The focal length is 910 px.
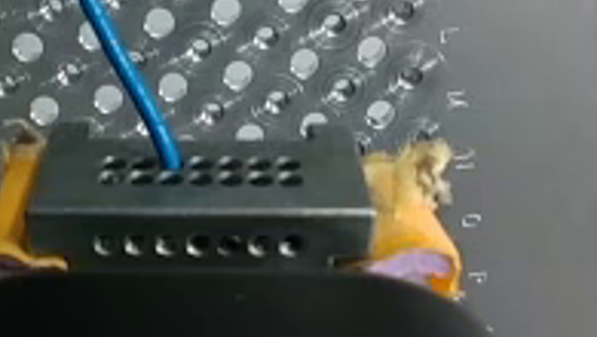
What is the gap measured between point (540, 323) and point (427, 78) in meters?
0.093

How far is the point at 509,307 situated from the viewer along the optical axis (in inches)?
12.22

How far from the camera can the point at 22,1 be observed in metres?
0.260

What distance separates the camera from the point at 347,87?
0.279 meters

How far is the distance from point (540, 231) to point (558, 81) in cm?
4.9

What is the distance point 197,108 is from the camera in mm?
277

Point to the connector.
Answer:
[194,185]

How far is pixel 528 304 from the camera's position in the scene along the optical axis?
0.311 meters

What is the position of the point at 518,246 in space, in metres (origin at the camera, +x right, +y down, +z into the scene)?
(0.069, 0.024, 0.303)

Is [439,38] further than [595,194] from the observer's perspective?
No

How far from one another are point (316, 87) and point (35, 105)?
86 mm

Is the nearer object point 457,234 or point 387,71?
point 387,71

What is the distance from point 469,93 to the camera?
283 mm

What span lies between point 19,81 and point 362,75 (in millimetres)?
103

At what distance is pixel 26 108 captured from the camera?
27.2 cm

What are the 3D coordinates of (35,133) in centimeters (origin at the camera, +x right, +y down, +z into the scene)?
(-8.0, -1.1, 27.2)

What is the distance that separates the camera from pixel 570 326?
315 mm

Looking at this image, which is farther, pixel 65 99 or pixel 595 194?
pixel 595 194
